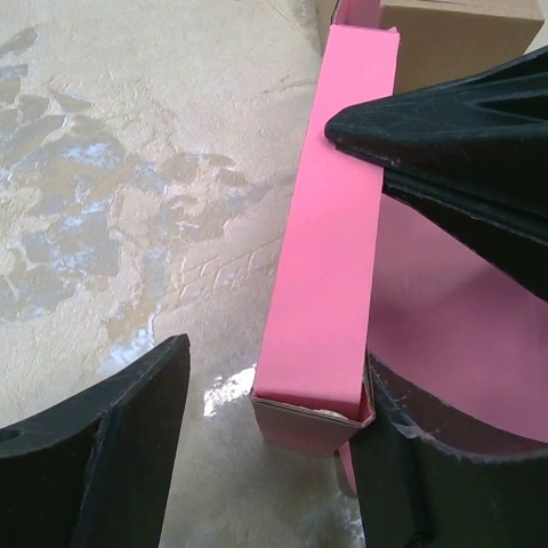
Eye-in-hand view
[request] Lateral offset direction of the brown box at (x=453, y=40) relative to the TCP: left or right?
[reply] right
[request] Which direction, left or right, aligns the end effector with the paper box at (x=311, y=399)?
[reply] right
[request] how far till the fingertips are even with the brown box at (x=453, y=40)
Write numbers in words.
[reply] fifteen centimetres
